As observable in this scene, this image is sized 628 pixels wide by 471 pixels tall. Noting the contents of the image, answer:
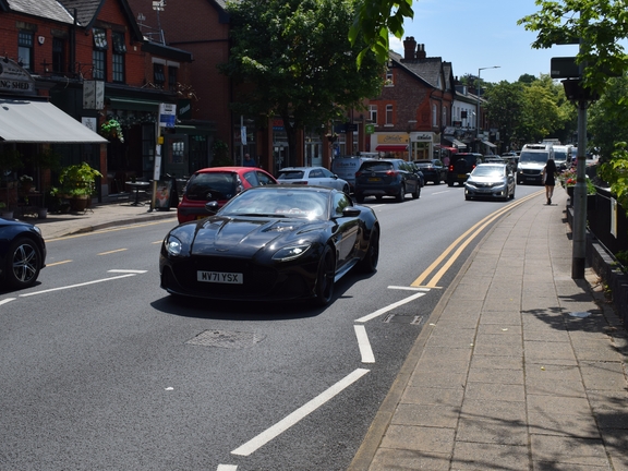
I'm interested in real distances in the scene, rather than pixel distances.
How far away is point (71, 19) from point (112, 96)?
3300mm

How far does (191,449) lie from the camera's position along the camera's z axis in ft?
15.7

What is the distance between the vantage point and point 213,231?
30.6 ft

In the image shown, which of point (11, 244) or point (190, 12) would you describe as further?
point (190, 12)

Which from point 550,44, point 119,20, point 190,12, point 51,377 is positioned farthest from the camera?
point 190,12

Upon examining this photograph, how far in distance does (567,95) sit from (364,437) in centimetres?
743

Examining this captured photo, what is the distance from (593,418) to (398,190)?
26.4 meters

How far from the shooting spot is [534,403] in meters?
5.48

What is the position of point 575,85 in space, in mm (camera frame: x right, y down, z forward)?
(3639, -2089, 10578)

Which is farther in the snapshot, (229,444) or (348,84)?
(348,84)

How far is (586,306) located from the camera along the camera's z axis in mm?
9058

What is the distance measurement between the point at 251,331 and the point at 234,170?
10.2 meters

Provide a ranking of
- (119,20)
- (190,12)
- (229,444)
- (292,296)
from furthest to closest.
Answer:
(190,12)
(119,20)
(292,296)
(229,444)

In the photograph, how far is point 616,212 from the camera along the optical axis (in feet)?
30.9

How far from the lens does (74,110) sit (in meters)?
27.7

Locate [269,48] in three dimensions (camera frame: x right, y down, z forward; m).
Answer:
(-2.13, -9.04, 36.83)

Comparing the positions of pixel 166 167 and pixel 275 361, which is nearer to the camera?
pixel 275 361

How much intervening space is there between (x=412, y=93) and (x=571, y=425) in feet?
235

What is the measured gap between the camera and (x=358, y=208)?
11596 mm

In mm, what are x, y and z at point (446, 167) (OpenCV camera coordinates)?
(10207, -5251, 58571)

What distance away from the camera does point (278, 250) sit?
28.8 ft

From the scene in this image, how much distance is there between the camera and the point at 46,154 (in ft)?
80.4

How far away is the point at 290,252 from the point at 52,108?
61.7 feet
